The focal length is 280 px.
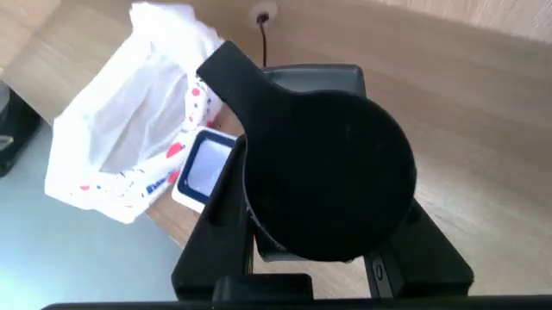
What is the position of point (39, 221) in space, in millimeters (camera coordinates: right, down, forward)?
(-1262, 364, 1504)

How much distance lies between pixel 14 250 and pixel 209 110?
177.6 cm

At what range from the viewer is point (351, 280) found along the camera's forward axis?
0.32m

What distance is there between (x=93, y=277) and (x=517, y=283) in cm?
154.7

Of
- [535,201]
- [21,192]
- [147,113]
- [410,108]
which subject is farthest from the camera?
[21,192]

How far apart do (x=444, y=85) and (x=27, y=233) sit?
78.15 inches

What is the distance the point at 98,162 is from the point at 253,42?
13.42 inches

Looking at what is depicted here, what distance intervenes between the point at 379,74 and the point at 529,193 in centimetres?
22.3

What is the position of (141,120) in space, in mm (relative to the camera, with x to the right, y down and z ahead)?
(-233, -59, 495)

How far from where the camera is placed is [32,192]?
1.60 metres

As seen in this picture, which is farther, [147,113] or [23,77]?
[23,77]

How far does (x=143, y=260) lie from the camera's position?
1255mm

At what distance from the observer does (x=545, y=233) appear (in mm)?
282

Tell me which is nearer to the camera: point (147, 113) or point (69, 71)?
point (147, 113)

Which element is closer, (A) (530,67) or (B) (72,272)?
(A) (530,67)

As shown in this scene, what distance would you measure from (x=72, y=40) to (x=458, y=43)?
0.81m

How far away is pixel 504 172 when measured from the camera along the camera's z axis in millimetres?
311

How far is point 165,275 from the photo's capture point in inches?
47.22

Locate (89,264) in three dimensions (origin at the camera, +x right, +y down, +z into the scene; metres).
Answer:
(-0.875, 0.525, 1.325)

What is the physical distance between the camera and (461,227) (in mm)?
305

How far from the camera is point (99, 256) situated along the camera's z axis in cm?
132.6

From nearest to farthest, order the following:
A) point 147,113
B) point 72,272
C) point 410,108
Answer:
point 410,108, point 147,113, point 72,272

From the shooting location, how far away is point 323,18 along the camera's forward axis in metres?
0.47
